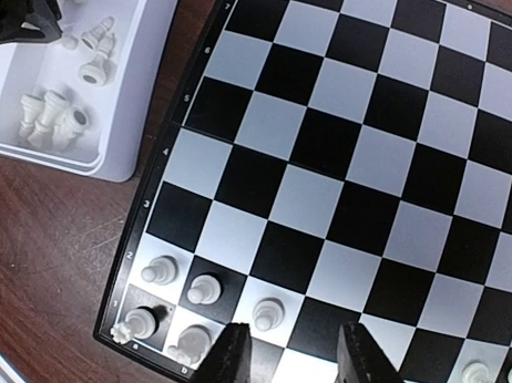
gap between jaw tips and the board at pixel column 379, row 154?
Around 12.5 centimetres

remaining TCP advance to the white pawn at pixel column 205, row 292?
Around 6.8 centimetres

Which way to the white pawn at pixel column 205, row 292 from the tool tip, left or right?
Left

